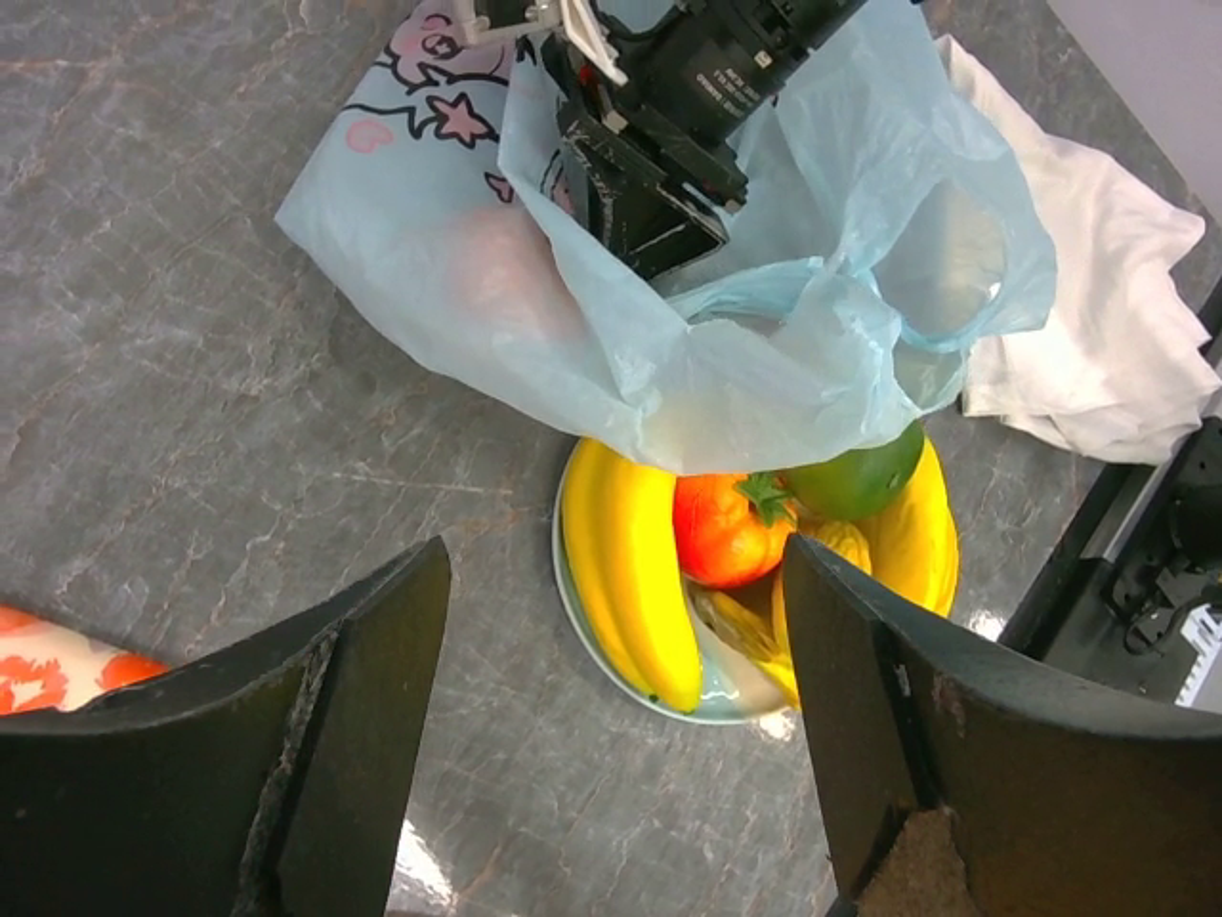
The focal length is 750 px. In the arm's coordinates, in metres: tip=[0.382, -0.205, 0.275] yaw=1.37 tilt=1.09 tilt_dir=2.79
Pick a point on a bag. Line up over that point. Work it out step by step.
Bag: at (787, 383)
Spot straight below the gripper: (476, 586)
Gap right in the image ≈ 0.100 m
Gap up in the image ≈ 0.074 m
Image right, in the arm's axes = (cos(yaw), sin(yaw)) = (cos(1.37), sin(1.37)) = (0.199, 0.980)
Image up, in the arm's axes = (-sin(yaw), cos(yaw)) = (-0.980, 0.199)
Move = gap right × image right + gap up × image up = 0.100 × (0.199, 0.980) + 0.074 × (-0.980, 0.199) = (-0.053, 0.113) m
New position = tip + move = (0.382, -0.205) + (-0.053, 0.113) = (0.329, -0.092) m
Length of the move = √((-0.053)² + 0.113²) = 0.125 m
Already lined up (within 0.02 m)? 0.125 ≥ 0.02, so no
